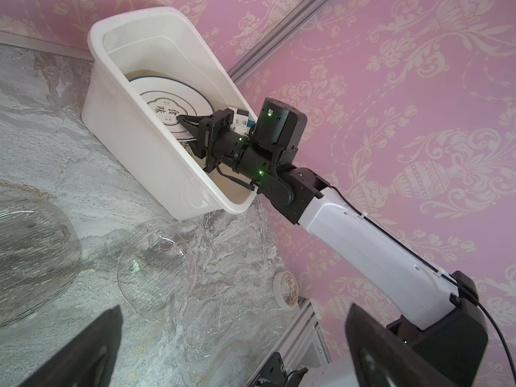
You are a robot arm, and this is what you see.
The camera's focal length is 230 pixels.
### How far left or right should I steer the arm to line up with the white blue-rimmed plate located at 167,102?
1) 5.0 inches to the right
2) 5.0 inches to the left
2) 5.0 inches to the left

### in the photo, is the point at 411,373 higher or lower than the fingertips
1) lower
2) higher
1) lower

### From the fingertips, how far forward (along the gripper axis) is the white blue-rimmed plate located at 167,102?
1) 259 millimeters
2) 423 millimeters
2) 423 millimeters

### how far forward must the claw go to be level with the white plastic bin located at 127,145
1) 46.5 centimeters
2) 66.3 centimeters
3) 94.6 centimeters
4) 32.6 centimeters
4) 32.6 centimeters

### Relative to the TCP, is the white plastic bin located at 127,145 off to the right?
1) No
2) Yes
1) No

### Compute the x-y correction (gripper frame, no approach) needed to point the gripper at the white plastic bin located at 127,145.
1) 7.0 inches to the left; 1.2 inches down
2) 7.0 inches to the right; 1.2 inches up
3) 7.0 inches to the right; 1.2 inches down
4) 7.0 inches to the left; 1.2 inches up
1) 7.0 inches to the left; 1.2 inches down

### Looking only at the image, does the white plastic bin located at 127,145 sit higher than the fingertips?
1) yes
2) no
1) yes

